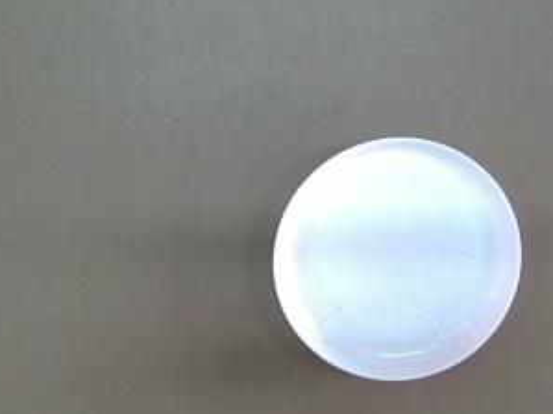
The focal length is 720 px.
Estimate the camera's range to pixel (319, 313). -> Around 552mm
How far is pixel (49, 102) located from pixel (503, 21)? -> Around 334mm
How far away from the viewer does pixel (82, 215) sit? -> Around 551mm
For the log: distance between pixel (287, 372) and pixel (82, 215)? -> Around 200mm
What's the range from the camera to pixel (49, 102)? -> Around 541mm
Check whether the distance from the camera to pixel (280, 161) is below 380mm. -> Nope
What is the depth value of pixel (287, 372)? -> Around 562mm
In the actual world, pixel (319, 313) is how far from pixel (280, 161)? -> Around 120mm
